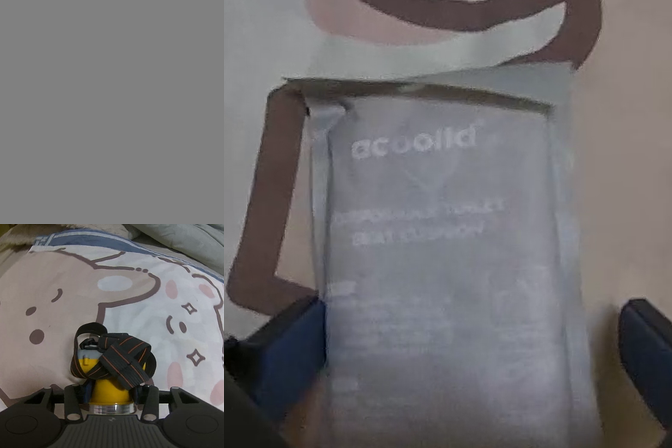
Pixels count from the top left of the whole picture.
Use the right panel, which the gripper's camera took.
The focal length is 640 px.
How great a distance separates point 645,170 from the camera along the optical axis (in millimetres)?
180

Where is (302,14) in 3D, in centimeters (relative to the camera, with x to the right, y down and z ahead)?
(-4.7, -6.6, 19.2)

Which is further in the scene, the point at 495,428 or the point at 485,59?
the point at 485,59

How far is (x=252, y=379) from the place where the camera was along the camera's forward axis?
0.357 ft

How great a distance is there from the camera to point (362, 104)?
0.595 ft

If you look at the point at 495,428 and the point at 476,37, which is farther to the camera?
the point at 476,37

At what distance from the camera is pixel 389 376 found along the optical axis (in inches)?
6.26

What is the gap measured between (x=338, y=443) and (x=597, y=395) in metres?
0.069

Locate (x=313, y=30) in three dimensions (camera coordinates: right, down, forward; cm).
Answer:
(-4.3, -6.0, 19.1)

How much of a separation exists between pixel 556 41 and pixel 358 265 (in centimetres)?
9.1

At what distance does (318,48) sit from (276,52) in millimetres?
14

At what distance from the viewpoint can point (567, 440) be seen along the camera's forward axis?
146mm

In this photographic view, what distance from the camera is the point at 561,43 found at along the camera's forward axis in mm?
189

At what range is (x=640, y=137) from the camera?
0.183 m

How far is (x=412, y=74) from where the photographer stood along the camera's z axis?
186mm

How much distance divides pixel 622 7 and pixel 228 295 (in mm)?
150
